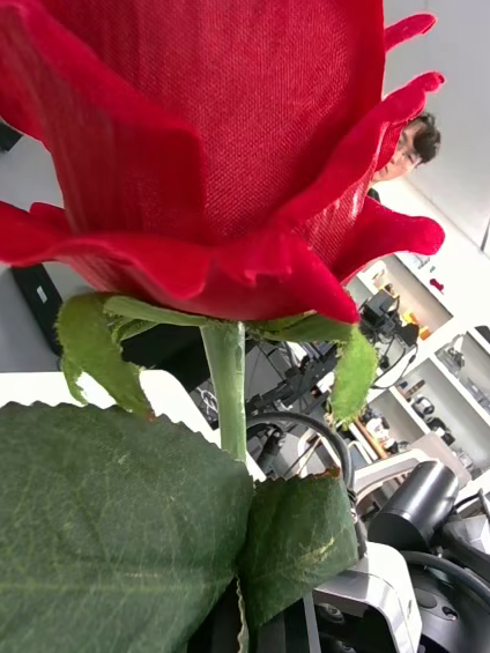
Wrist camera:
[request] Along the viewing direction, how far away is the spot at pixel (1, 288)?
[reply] around 84.4 inches
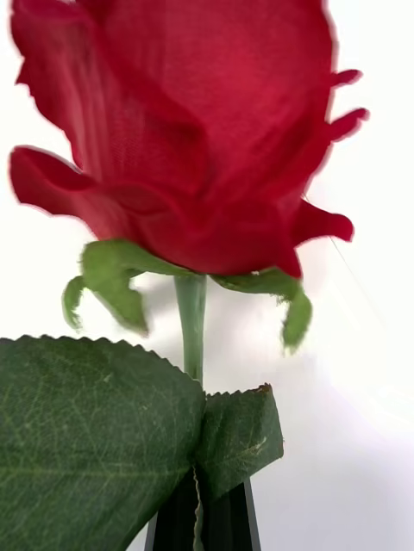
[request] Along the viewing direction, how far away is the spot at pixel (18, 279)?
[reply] around 4.9 inches
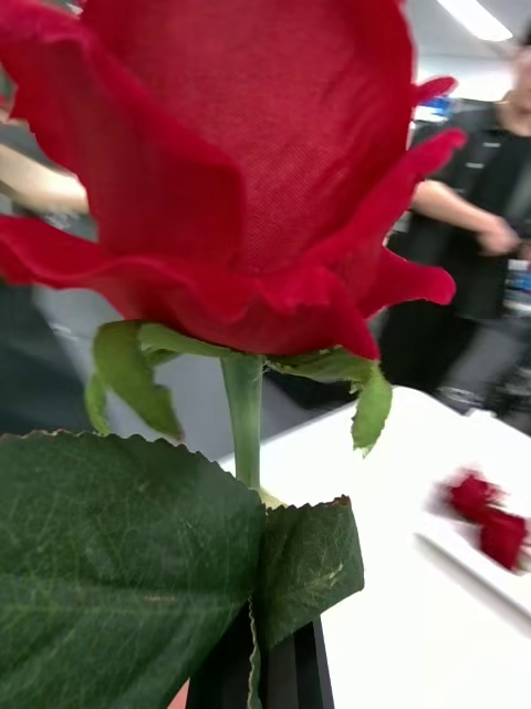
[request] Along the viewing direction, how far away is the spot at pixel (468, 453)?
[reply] around 29.9 inches
